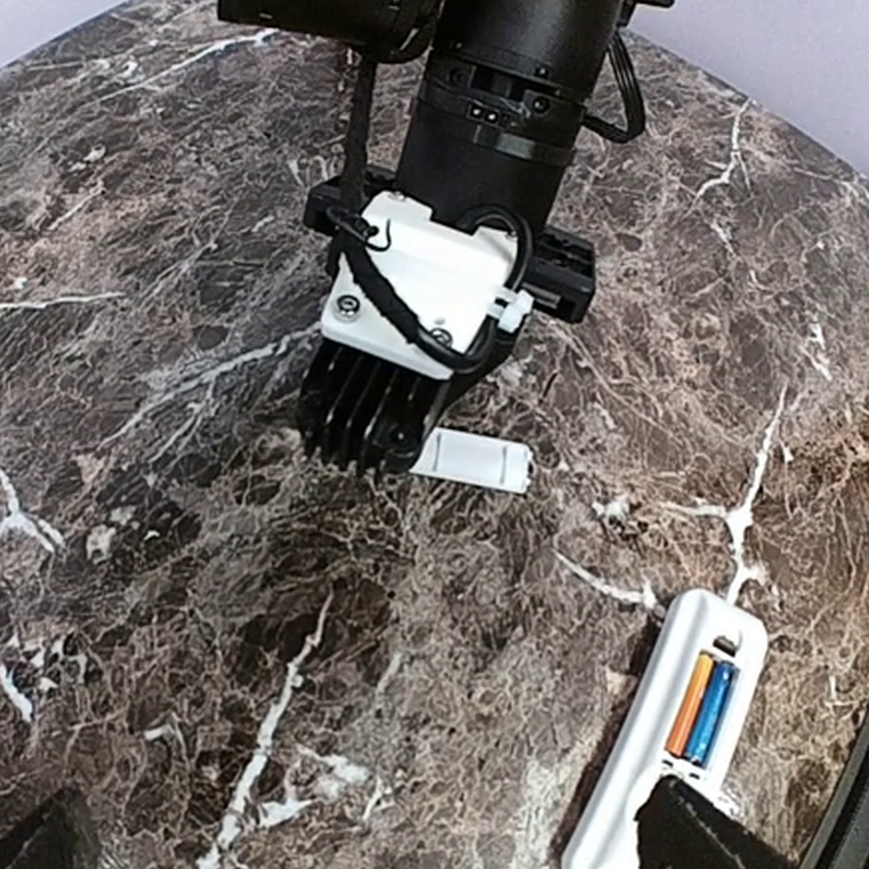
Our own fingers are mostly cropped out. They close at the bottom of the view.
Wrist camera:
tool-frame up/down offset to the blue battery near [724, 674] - down 3.5 inches
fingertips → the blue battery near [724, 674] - 8.3 inches
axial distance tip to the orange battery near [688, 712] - 4.5 inches
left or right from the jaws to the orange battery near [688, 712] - right
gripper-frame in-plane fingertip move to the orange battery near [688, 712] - right 5.0 inches, then down 3.8 inches
